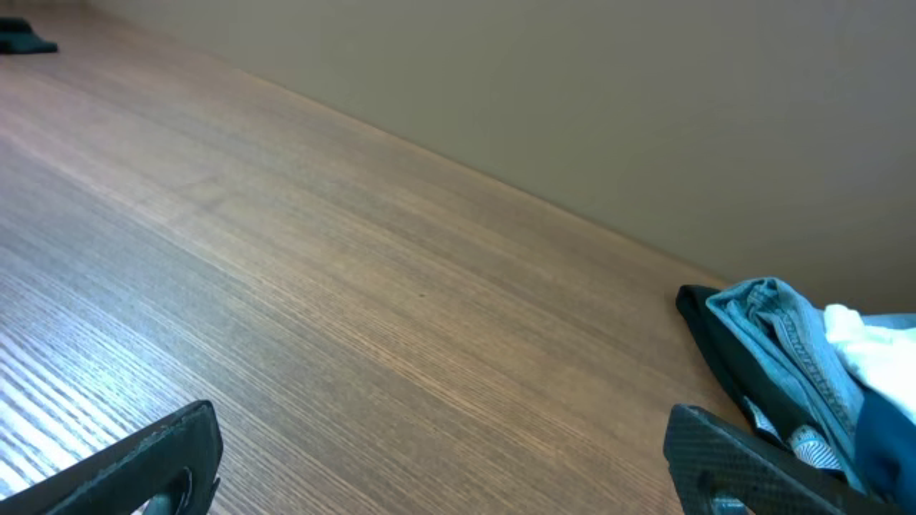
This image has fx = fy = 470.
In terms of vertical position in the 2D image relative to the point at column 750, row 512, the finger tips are further up.
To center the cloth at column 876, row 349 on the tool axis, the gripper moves 34.1 centimetres to the right and 15.2 centimetres down.
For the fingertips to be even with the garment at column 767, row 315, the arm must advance 27.8 centimetres.
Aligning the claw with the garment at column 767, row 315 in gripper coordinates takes 27.5 centimetres to the right and 14.5 centimetres down.
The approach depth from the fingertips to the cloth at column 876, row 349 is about 23.8 centimetres.
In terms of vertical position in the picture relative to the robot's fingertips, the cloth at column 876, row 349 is further up.
